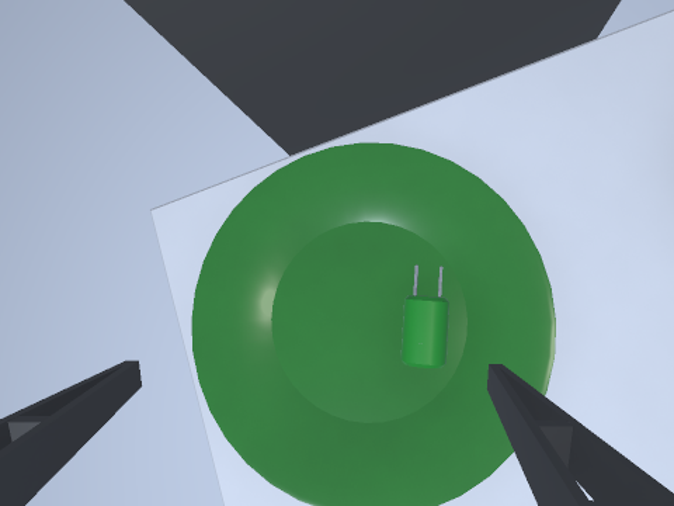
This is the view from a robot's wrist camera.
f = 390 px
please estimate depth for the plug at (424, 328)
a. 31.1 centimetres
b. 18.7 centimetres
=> b. 18.7 centimetres
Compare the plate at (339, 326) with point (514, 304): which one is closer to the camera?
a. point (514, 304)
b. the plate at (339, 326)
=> a. point (514, 304)
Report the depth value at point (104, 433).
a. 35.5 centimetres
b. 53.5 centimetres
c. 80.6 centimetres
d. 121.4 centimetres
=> d. 121.4 centimetres
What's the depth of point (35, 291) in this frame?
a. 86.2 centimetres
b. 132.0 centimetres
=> b. 132.0 centimetres
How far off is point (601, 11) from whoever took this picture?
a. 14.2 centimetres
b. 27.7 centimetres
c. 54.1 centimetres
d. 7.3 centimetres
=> c. 54.1 centimetres
